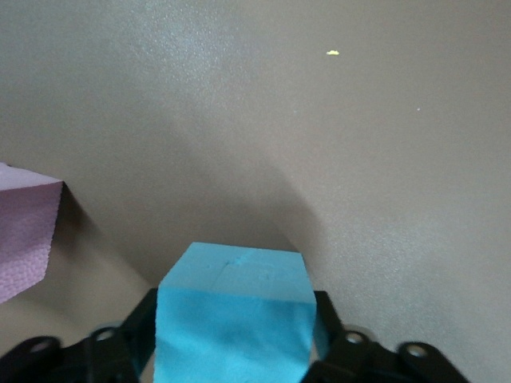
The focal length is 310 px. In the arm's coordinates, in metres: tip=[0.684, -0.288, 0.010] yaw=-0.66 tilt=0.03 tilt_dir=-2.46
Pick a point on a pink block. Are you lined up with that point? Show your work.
Pink block: at (29, 195)
Going straight down, the gripper lands at: (238, 311)
Gap right in the image ≈ -0.099 m
Gap up in the image ≈ 0.067 m
Image right, in the arm's axes = (cos(yaw), sin(yaw)) = (cos(-0.66), sin(-0.66)) = (0.790, -0.613)
Image up, in the arm's axes = (-sin(yaw), cos(yaw)) = (0.613, 0.790)
Move = gap right × image right + gap up × image up = -0.099 × (0.790, -0.613) + 0.067 × (0.613, 0.790) = (-0.037, 0.114) m
New position = tip + move = (0.684, -0.288) + (-0.037, 0.114) = (0.647, -0.174) m
Length of the move = √((-0.037)² + 0.114²) = 0.120 m
Lined up (within 0.02 m)? 0.120 ≥ 0.02, so no
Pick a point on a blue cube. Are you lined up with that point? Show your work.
Blue cube: at (236, 309)
Going straight down, the gripper lands at: (238, 311)
Gap right in the image ≈ 0.003 m
Gap up in the image ≈ 0.025 m
Image right, in the arm's axes = (cos(yaw), sin(yaw)) = (cos(-0.66), sin(-0.66)) = (0.790, -0.613)
Image up, in the arm's axes = (-sin(yaw), cos(yaw)) = (0.613, 0.790)
Move = gap right × image right + gap up × image up = 0.003 × (0.790, -0.613) + 0.025 × (0.613, 0.790) = (0.018, 0.018) m
New position = tip + move = (0.684, -0.288) + (0.018, 0.018) = (0.702, -0.270) m
Length of the move = √(0.018² + 0.018²) = 0.025 m
Lined up (within 0.02 m)? 0.025 ≥ 0.02, so no
